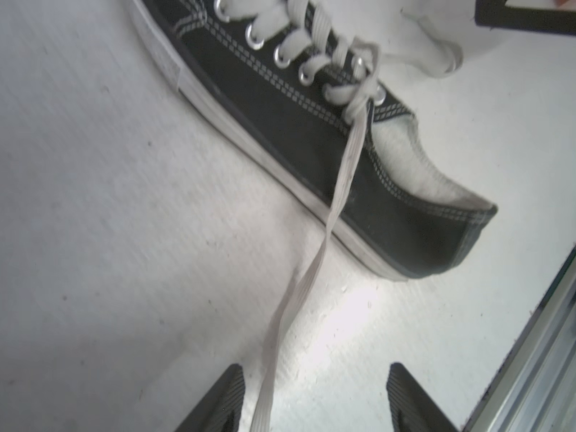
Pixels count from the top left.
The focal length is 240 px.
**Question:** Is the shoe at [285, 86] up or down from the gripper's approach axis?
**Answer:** Up.

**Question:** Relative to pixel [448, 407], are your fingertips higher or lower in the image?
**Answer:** Higher.

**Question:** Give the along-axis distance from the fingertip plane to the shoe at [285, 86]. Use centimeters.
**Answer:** 9.0 centimeters.

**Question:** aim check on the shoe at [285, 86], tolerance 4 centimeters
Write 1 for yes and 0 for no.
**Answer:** 0

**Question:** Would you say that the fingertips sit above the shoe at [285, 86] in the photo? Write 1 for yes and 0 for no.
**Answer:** 0.

